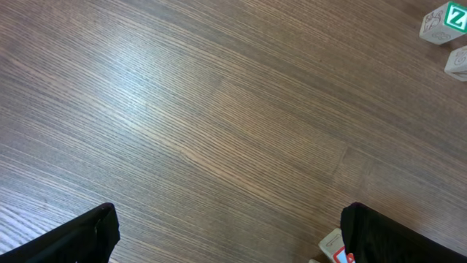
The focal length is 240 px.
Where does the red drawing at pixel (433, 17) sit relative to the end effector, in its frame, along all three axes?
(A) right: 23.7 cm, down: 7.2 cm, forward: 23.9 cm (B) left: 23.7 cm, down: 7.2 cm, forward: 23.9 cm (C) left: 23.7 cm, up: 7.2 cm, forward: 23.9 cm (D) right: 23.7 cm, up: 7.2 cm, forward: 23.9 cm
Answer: D
